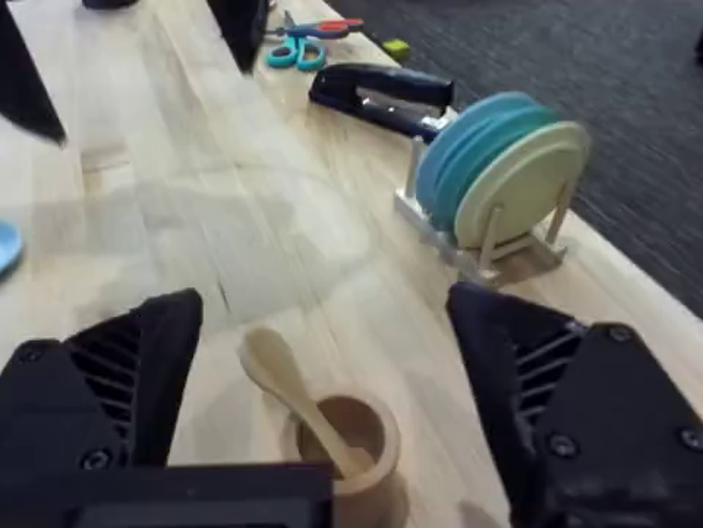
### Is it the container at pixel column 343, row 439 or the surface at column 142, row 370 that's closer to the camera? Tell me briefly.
The nearer one is the surface at column 142, row 370.

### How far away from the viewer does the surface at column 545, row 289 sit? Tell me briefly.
About 41.8cm.

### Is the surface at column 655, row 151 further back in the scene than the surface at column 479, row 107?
yes

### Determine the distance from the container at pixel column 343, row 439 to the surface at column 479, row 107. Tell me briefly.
I get 23.8cm.

